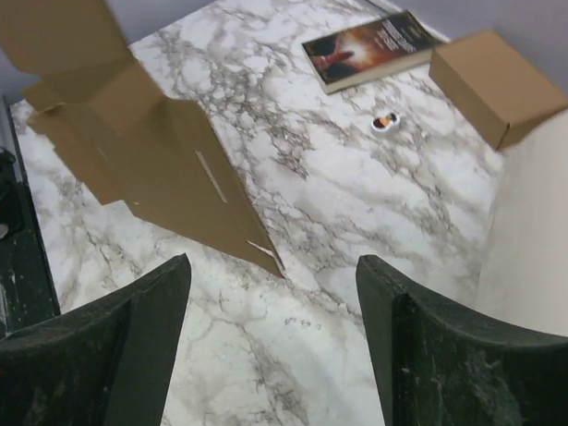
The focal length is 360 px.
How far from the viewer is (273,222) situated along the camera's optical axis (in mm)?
496

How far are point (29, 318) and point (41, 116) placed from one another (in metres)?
0.285

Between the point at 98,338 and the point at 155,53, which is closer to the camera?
the point at 98,338

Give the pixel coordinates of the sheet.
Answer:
[131, 131]

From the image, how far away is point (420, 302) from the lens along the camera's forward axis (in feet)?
0.299

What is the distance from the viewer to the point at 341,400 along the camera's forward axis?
37.1 cm

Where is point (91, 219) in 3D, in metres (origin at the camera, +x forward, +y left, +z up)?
(0.557, 0.294, -0.010)

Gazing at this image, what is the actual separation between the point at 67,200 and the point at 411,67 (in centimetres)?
60.4

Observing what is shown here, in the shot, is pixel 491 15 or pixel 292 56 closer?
pixel 491 15

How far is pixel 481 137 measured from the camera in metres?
0.504

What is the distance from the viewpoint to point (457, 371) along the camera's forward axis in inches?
2.54

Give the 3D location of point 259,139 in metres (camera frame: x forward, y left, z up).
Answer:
(0.578, 0.038, 0.115)

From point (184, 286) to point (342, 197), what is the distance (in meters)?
0.379

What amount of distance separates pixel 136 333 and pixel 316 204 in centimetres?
41.4

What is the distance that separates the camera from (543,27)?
0.482 metres

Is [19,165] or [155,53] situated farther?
[155,53]

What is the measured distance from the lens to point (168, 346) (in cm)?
12.1

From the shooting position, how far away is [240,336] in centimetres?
42.4
